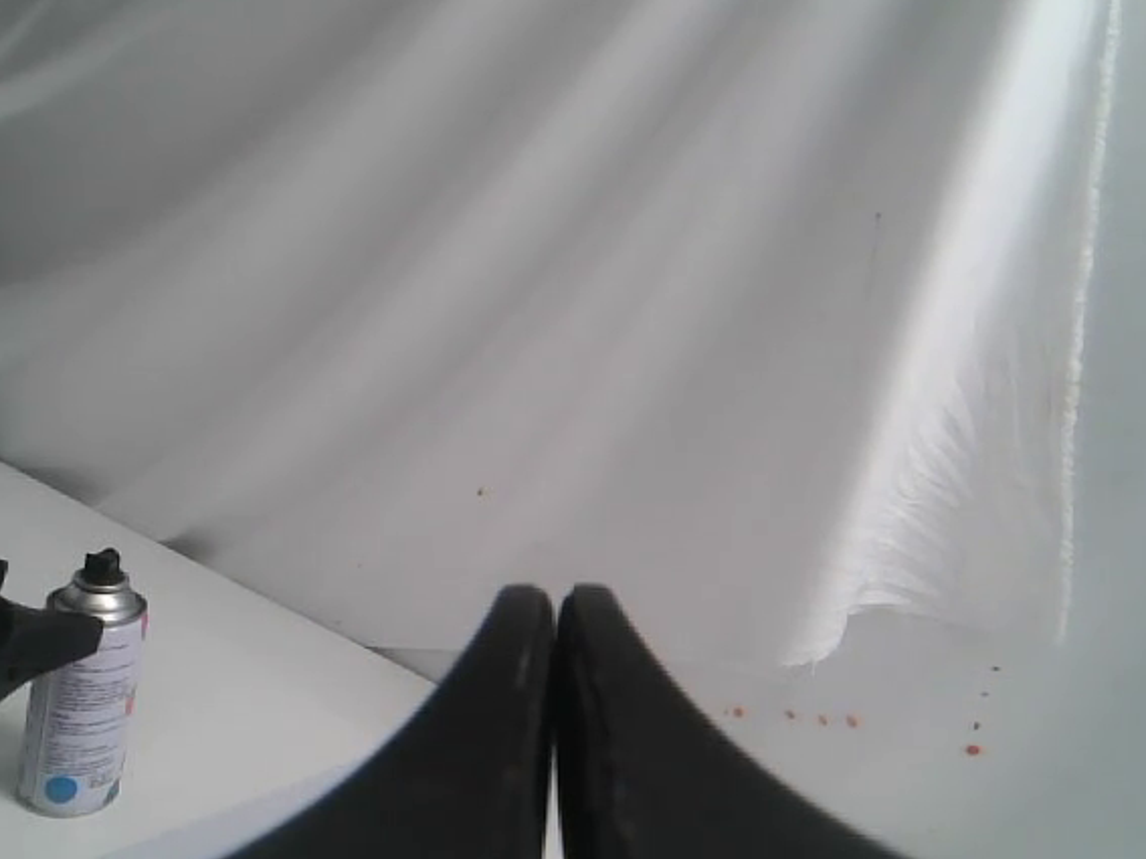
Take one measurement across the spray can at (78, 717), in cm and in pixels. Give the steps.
Physical size ≈ 16.9 cm
Endpoints: (63, 815), (106, 550)
Apparent size = √((106 − 63)² + (815 − 550)²) = 268 px
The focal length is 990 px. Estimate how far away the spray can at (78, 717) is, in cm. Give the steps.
Distance = focal length × physical size ÷ apparent size = 990 × 16.9 ÷ 268 = 62.4 cm
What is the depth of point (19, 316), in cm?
110.9
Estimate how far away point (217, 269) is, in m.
0.958
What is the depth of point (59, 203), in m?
1.043
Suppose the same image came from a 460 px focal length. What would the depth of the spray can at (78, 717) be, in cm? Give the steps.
Distance = focal length × physical size ÷ apparent size = 460 × 16.9 ÷ 268 = 29.0 cm
